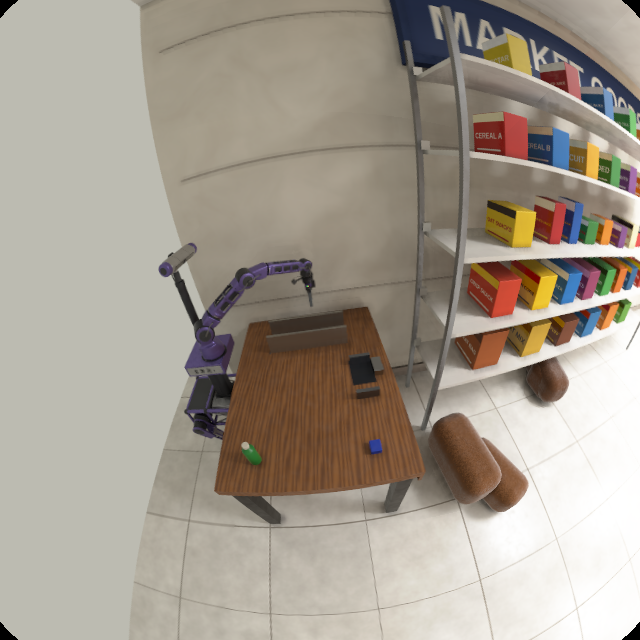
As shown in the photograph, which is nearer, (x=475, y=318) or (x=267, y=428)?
(x=267, y=428)

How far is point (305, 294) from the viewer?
5.754ft

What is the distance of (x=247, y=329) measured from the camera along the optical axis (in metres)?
1.887

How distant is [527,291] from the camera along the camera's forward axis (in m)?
1.307

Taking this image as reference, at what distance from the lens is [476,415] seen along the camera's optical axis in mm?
1745

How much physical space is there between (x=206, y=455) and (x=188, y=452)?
17.9cm

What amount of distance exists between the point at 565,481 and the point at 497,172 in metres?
2.225

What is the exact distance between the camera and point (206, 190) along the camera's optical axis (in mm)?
1315

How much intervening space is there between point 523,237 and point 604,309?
1.659m

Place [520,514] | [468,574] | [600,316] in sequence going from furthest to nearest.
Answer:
[600,316] → [520,514] → [468,574]

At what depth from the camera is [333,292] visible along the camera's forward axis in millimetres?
1760

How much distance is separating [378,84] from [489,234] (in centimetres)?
105.3

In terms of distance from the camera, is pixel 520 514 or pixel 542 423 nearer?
pixel 520 514

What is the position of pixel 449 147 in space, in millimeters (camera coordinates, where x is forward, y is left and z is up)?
(1221, -775, 1032)

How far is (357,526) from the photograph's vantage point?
49.42 inches

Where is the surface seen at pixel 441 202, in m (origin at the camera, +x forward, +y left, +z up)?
(1.431, -0.761, 0.736)

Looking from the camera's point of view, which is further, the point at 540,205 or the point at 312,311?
the point at 312,311

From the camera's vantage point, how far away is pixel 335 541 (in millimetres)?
1190

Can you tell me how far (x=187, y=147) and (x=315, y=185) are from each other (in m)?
0.788

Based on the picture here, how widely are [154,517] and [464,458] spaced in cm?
213.9

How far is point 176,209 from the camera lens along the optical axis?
1.353 meters

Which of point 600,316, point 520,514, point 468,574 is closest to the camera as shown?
point 468,574

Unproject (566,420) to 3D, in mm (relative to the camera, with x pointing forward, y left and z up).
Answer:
(1425, -2071, -844)
